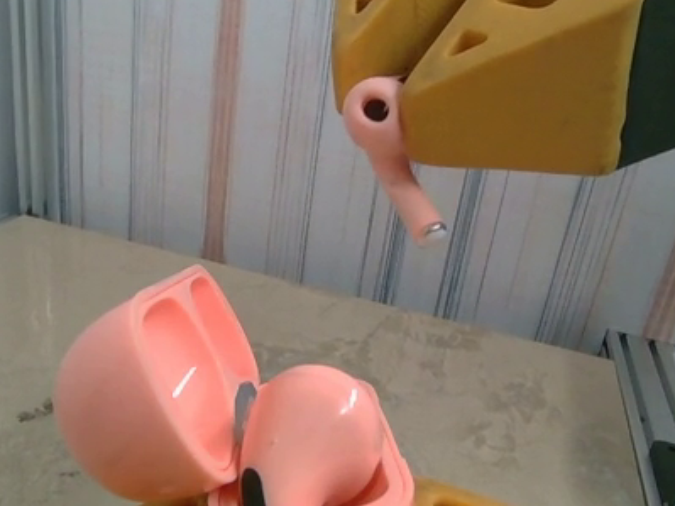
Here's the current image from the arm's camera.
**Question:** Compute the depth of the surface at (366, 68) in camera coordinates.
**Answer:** About 12.2 centimeters.

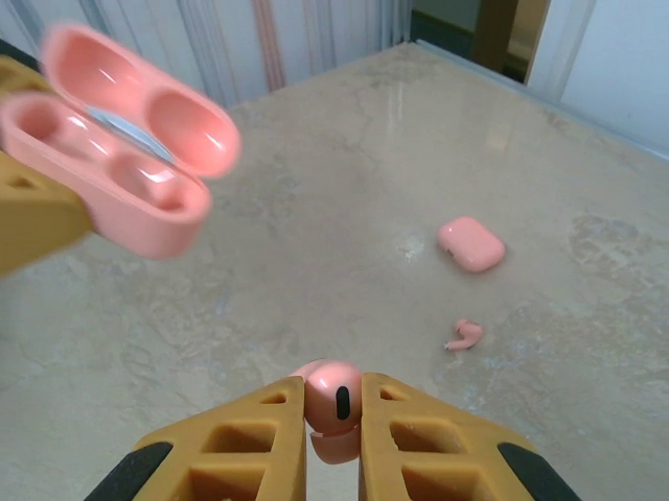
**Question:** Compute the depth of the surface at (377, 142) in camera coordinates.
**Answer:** About 52.9 centimeters.

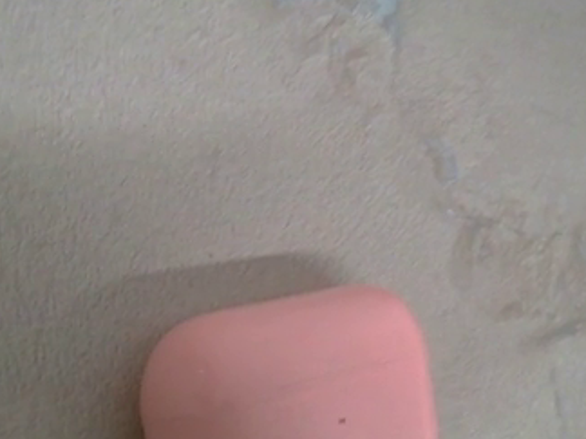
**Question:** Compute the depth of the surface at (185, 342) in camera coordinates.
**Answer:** About 11.5 centimeters.

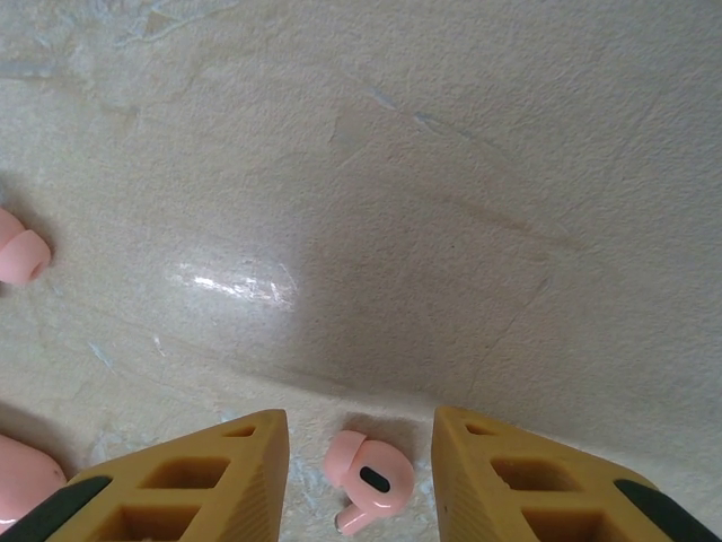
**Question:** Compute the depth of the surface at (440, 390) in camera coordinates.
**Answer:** About 10.0 centimeters.

